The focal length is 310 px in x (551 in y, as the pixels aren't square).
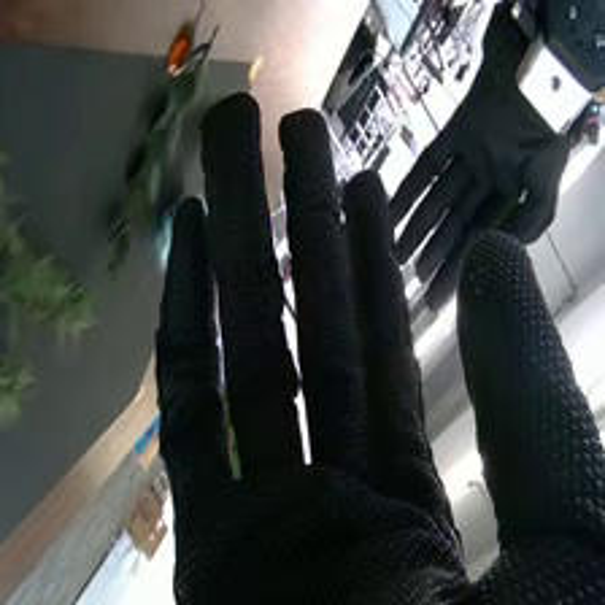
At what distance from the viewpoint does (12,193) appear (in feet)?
0.39

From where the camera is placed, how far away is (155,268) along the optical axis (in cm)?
26.7

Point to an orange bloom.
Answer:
[179,52]

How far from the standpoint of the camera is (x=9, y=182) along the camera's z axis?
0.12 m

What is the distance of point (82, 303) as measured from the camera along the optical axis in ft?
0.66

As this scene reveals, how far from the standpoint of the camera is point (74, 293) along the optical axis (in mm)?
187
